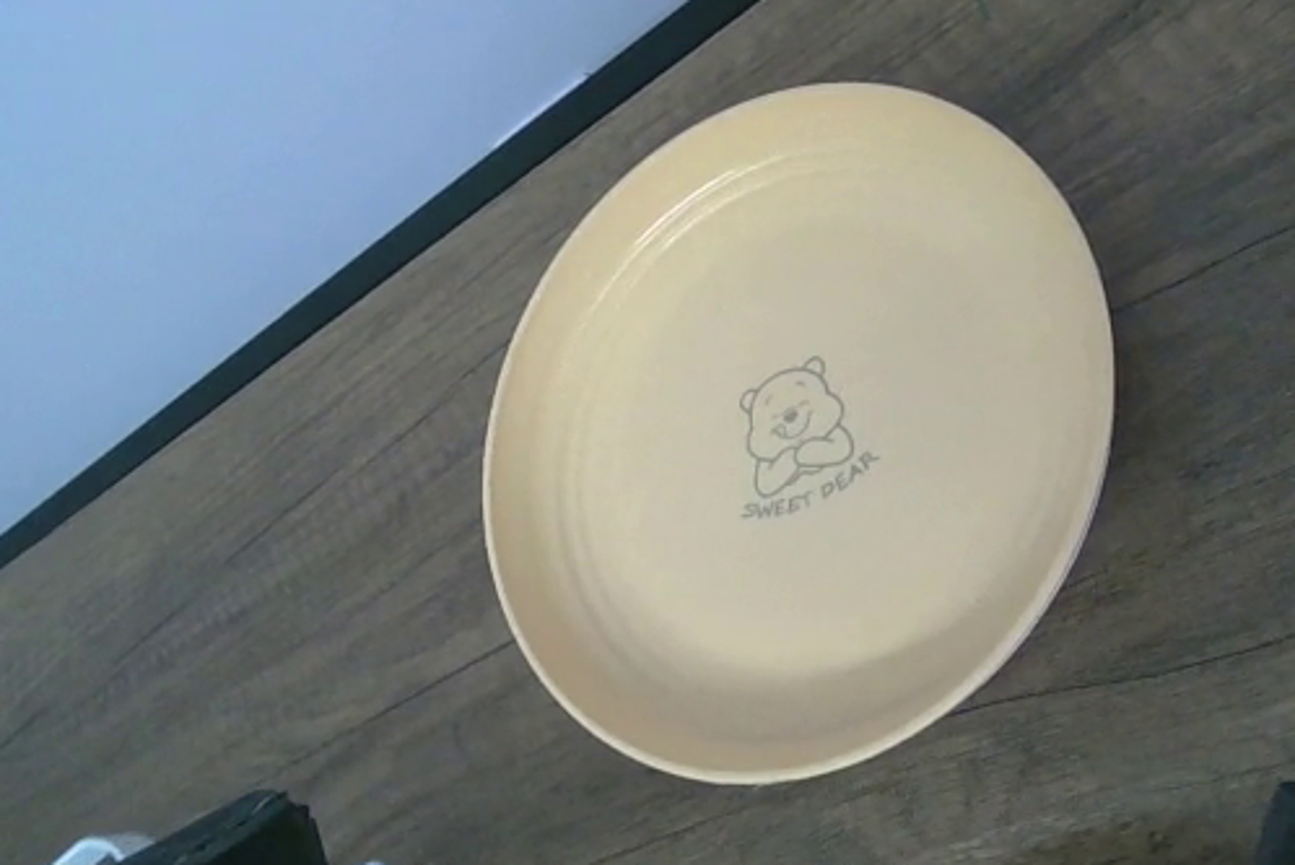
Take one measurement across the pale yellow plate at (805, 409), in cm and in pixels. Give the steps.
True span ≈ 19.5 cm
Opposite edges: (548, 685), (1049, 184)
Apparent span = sqrt((1049 - 548)^2 + (685 - 184)^2) = 709 px
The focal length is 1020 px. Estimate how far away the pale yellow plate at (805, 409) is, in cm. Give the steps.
Distance = focal length * true span / apparent span = 1020 * 19.5 / 709 = 28.1 cm
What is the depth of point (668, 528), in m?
0.316
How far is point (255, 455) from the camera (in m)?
0.436
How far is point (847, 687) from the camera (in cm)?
27.2
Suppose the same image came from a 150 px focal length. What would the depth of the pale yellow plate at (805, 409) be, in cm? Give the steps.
Distance = focal length * true span / apparent span = 150 * 19.5 / 709 = 4.1 cm
